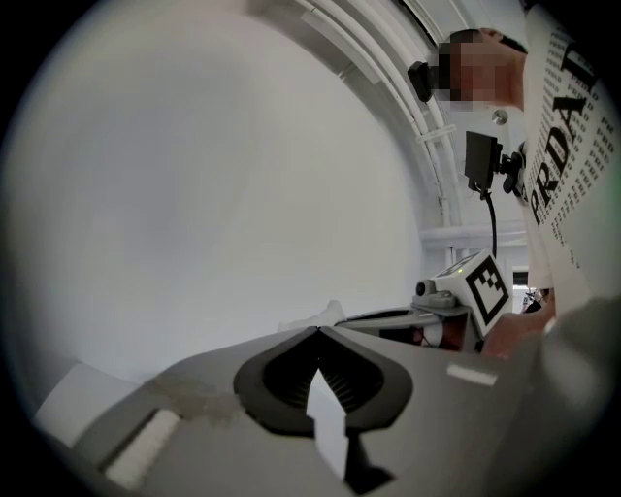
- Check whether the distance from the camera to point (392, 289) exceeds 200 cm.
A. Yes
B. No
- B
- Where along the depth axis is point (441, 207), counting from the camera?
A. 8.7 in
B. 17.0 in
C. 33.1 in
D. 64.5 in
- D
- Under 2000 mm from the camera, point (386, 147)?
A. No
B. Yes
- B
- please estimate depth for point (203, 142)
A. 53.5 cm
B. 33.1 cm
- B
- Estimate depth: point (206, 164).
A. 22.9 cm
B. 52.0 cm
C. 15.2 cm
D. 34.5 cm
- D
